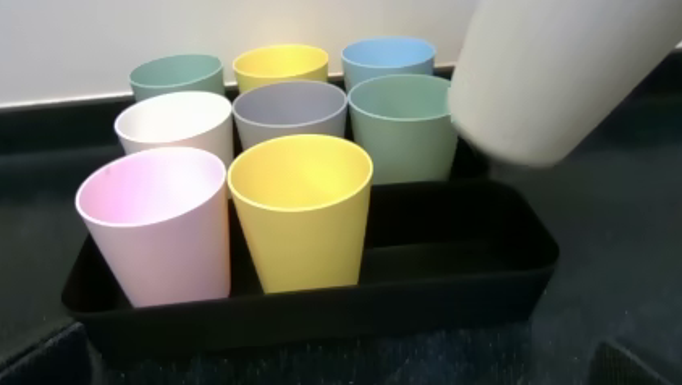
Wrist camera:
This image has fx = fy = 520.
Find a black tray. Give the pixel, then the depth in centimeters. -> (500, 256), 35.8 centimetres
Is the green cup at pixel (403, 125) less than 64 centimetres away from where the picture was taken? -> yes
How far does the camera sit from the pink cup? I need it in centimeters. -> 24.8
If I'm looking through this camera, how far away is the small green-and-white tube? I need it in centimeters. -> no small green-and-white tube visible
